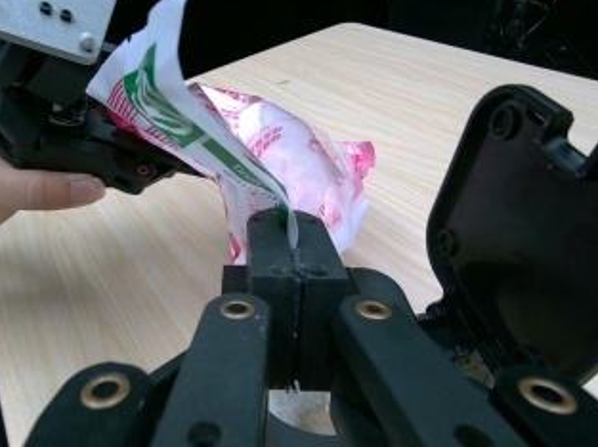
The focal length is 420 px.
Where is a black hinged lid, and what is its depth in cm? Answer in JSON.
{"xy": [539, 226], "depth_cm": 10.9}
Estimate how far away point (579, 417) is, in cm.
5.1
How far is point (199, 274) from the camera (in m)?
0.295
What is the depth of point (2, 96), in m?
0.184
